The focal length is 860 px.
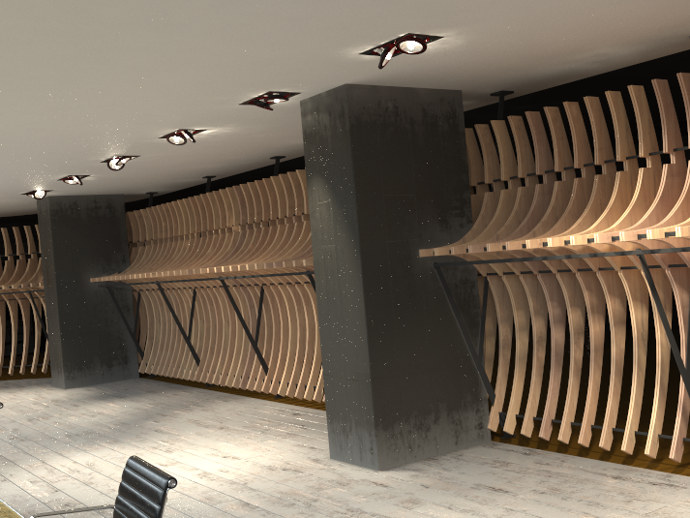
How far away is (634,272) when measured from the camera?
5813mm

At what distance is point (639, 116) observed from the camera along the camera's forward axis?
5.63 m

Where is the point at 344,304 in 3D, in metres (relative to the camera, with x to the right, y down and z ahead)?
(-0.01, 0.34, 6.34)

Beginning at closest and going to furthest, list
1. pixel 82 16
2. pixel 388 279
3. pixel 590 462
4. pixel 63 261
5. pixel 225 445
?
pixel 82 16
pixel 590 462
pixel 388 279
pixel 225 445
pixel 63 261

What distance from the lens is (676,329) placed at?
43.6 feet

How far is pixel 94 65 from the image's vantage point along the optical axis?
16.4 feet

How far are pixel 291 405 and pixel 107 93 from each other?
452cm

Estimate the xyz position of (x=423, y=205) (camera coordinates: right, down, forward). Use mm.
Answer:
(592, -402, 6477)

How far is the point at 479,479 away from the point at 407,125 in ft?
8.56

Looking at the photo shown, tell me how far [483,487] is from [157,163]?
575 cm

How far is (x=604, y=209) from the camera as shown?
5.95m

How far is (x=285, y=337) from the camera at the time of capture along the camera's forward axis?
9734 millimetres

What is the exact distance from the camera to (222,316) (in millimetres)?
11113

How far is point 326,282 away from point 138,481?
3.55m

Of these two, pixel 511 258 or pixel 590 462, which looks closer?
pixel 590 462

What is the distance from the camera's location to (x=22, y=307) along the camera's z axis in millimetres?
14278

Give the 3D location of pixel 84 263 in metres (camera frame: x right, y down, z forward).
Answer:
(-3.80, 0.07, 12.58)

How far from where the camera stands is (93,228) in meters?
12.7

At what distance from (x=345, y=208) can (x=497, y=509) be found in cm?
238

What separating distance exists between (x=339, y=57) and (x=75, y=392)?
811 centimetres

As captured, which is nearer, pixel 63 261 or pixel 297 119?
pixel 297 119

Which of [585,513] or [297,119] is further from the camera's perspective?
[297,119]

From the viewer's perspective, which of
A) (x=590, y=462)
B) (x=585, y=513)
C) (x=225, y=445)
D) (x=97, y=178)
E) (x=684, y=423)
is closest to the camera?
(x=585, y=513)
